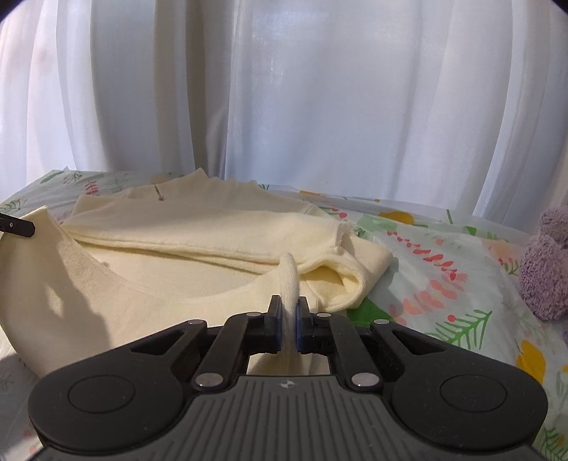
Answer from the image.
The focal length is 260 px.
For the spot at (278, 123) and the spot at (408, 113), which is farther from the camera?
Checking the spot at (278, 123) against the spot at (408, 113), the farther from the camera turns out to be the spot at (278, 123).
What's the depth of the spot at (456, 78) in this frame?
The range from the camera to the spot at (456, 78) is 0.304 metres.
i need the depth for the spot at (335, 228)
Along the camera's viewing axis, the spot at (335, 228) is 0.297 metres out.
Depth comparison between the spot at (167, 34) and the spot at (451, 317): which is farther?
Of the spot at (167, 34) and the spot at (451, 317), the one sitting further away is the spot at (167, 34).
